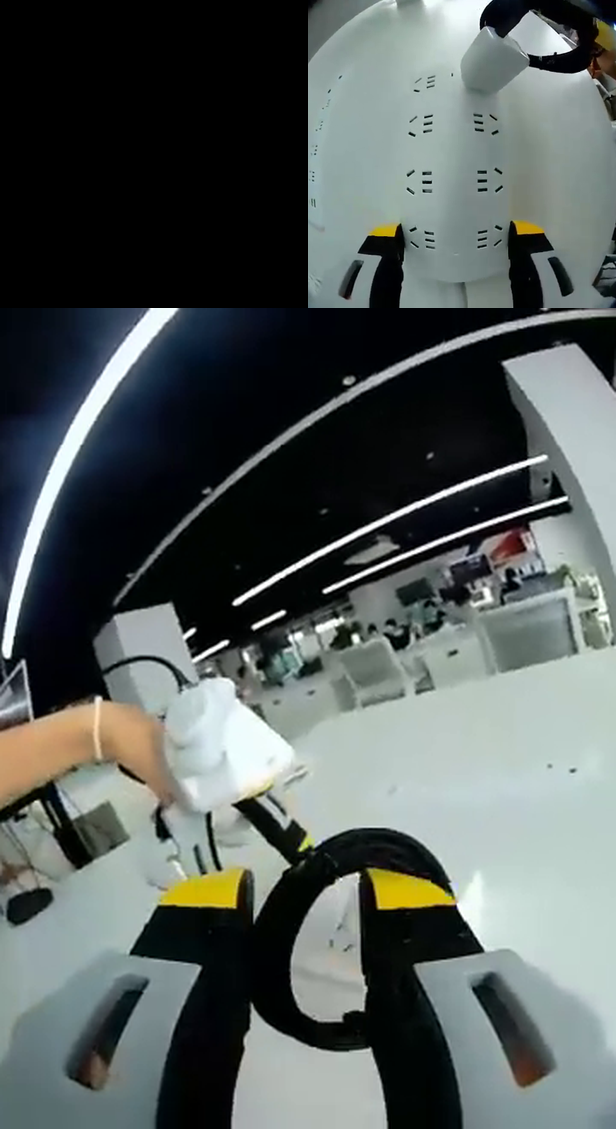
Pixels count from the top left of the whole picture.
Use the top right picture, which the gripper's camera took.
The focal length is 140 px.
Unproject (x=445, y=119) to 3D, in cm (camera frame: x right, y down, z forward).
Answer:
(-1.2, -2.5, 9.6)

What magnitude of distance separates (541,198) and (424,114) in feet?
0.467

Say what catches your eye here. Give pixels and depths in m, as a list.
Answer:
- white power strip (453, 154): 0.091 m
- white charger (493, 58): 0.068 m

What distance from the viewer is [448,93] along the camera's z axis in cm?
10.0

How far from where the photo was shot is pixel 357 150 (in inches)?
4.87

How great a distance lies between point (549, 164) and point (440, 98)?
0.132 metres

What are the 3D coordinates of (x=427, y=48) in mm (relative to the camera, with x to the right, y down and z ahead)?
(-48, -160, 155)

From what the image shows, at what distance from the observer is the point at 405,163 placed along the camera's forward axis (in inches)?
3.70

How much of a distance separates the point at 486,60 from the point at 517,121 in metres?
0.085

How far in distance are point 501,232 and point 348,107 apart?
0.236 meters

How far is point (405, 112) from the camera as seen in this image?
4.11 inches

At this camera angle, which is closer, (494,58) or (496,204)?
(494,58)

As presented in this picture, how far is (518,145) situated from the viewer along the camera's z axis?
133 millimetres

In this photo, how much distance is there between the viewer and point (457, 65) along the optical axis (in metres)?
0.107

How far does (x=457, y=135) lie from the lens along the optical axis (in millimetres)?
94

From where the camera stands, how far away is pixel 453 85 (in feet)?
0.334

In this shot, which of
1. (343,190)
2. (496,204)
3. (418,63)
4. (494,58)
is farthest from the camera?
(418,63)

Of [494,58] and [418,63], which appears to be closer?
[494,58]
